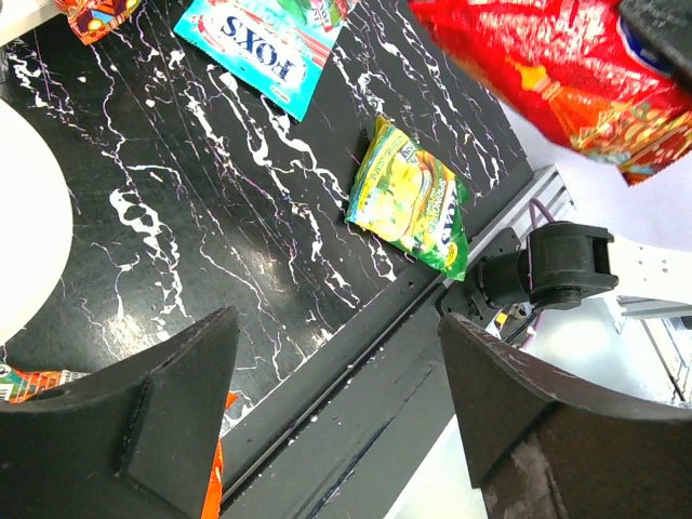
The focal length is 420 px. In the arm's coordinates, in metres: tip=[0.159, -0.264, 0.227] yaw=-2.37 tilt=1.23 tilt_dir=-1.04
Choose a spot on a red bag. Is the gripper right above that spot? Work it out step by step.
Red bag: at (563, 60)
Where the gripper would land: (182, 352)
Error right in the picture: about 0.141 m
Error up in the picture: about 0.167 m
Picture right, in the arm's axes = (cos(yaw), sin(yaw)) = (cos(-2.37), sin(-2.37)) = (-0.717, -0.697)
Picture up, in the arm's axes = (-sin(yaw), cos(yaw)) = (0.697, -0.717)
Move = error right * picture right + error up * picture up = 0.141 * (-0.717, -0.697) + 0.167 * (0.697, -0.717) = (0.015, -0.218) m
Target = tip + move = (0.159, -0.264) + (0.015, -0.218) = (0.174, -0.482) m
Length of the move = sqrt(0.015^2 + (-0.218)^2) = 0.219 m
Lined up (within 0.02 m)? 0.219 >= 0.02, so no
